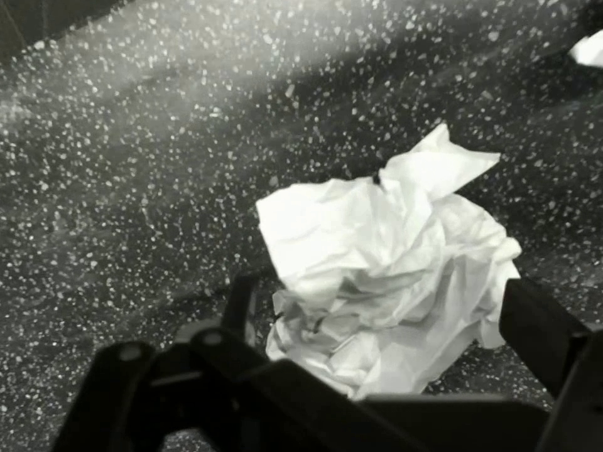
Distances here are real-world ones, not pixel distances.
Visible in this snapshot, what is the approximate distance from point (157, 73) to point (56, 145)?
0.060 metres

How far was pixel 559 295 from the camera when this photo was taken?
0.215 meters

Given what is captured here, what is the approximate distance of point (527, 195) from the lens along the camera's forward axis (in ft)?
0.659

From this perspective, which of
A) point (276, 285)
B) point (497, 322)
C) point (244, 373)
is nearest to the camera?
point (244, 373)

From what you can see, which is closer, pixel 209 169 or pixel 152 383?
pixel 152 383

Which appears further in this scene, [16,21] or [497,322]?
[16,21]

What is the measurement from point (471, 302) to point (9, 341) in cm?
23.6

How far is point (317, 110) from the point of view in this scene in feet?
0.640

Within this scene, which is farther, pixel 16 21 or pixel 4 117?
pixel 16 21

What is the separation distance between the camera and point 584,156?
7.63 inches

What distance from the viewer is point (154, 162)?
0.681 feet

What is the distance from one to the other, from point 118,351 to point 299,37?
0.139 meters

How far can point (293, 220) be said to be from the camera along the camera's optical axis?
150 mm

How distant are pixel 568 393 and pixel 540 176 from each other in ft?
0.431

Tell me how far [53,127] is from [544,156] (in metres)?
0.213

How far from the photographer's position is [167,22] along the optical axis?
0.187 meters

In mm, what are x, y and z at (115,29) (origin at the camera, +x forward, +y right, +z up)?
(189, -77, 81)

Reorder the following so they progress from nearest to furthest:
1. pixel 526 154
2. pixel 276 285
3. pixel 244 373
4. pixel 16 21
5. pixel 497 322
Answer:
pixel 244 373 < pixel 497 322 < pixel 526 154 < pixel 276 285 < pixel 16 21

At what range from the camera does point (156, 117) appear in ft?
0.657

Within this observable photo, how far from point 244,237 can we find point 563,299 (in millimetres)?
151

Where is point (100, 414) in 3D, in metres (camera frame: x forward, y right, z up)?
(0.087, -0.038, -0.036)

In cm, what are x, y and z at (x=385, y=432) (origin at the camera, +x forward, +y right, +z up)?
(7.5, 1.4, -3.3)

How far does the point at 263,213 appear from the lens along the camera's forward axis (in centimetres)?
15.6
